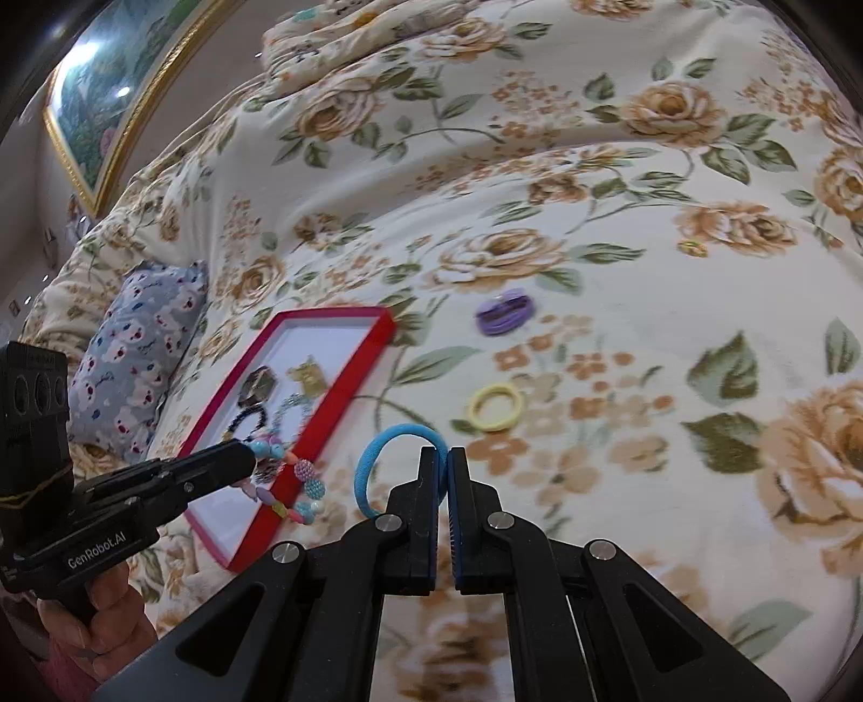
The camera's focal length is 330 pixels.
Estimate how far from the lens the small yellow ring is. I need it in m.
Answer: 0.222 m
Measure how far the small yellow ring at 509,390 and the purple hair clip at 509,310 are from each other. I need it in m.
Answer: 0.076 m
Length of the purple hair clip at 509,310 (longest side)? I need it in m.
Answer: 0.050 m
